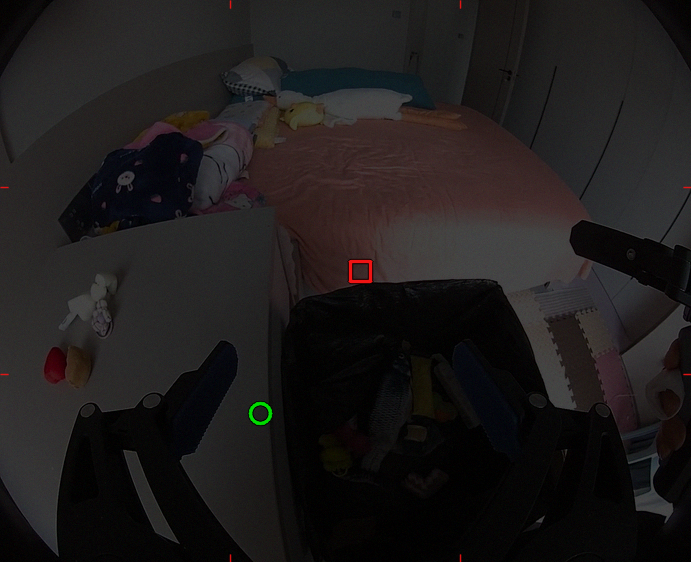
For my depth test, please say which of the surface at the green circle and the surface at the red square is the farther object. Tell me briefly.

The surface at the red square is farther.

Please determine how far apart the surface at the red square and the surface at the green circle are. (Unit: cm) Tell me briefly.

Looks like 70.1 centimeters.

